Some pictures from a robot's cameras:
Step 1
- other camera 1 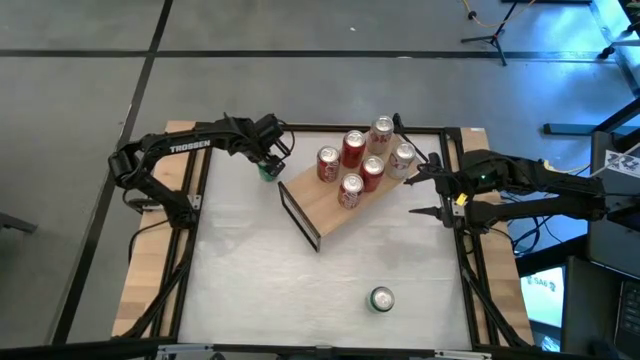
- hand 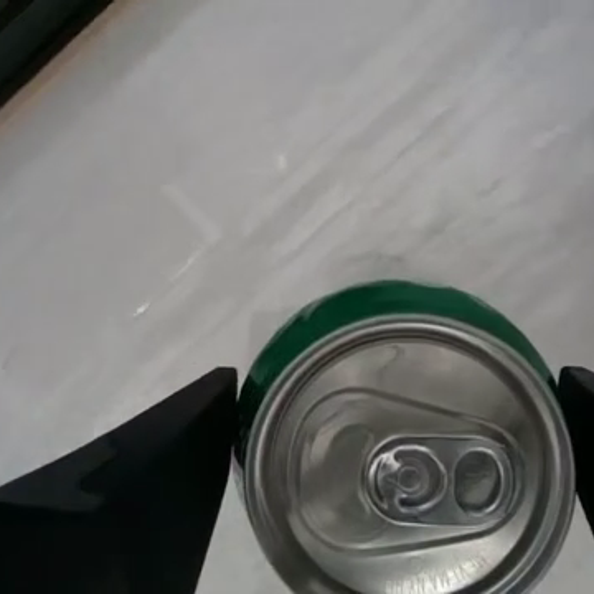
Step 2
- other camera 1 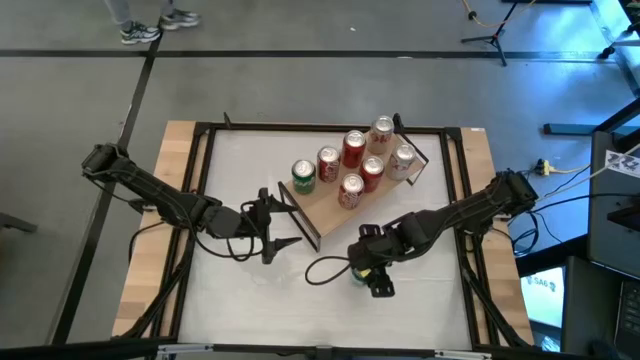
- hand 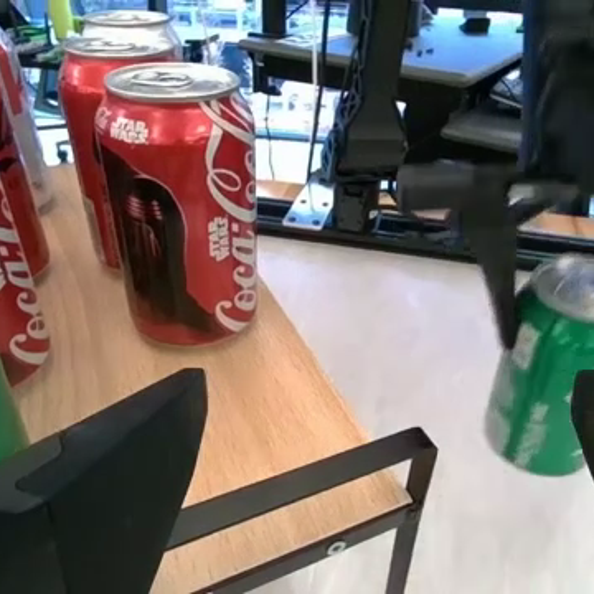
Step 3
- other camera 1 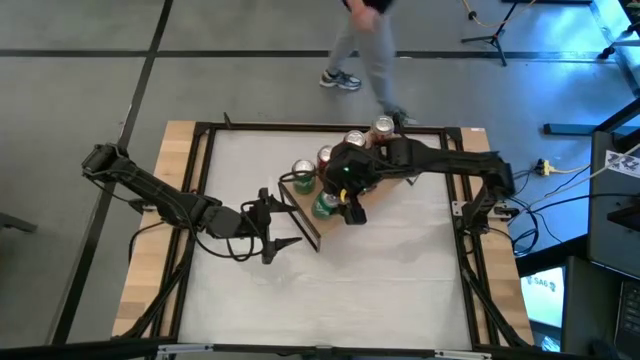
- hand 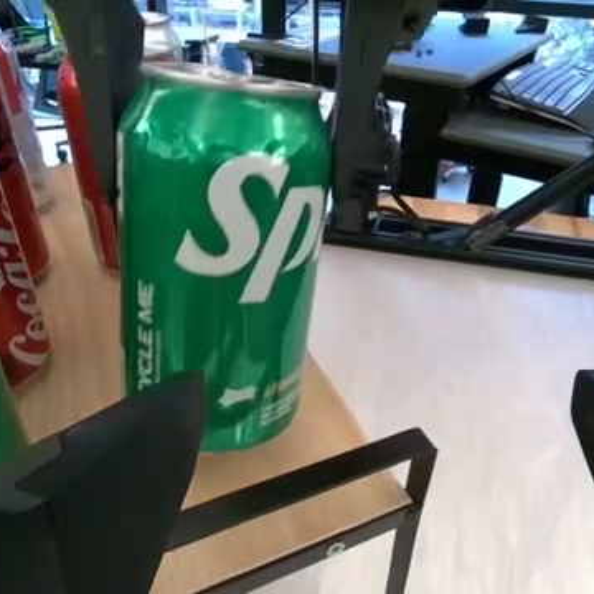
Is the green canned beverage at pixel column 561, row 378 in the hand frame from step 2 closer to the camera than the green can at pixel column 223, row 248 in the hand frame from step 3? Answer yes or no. no
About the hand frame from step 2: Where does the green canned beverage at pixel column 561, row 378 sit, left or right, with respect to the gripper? right
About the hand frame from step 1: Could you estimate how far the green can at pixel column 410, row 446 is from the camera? roughly 9.0 centimetres
